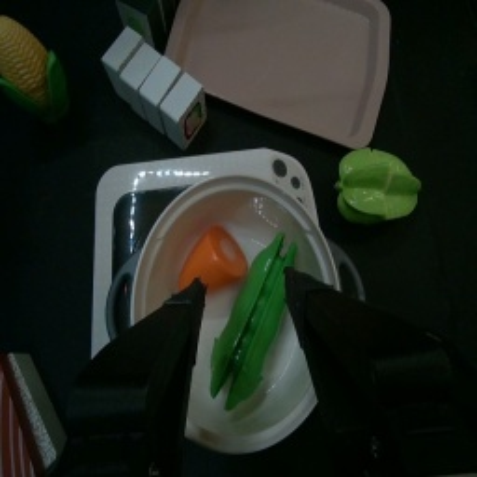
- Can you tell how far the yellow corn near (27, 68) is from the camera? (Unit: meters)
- about 0.230 m
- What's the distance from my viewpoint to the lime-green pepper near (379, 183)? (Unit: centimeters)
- about 23.2 cm
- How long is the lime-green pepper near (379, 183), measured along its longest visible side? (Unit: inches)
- about 2.7 in
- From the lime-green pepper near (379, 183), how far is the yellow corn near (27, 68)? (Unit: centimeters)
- about 28.9 cm
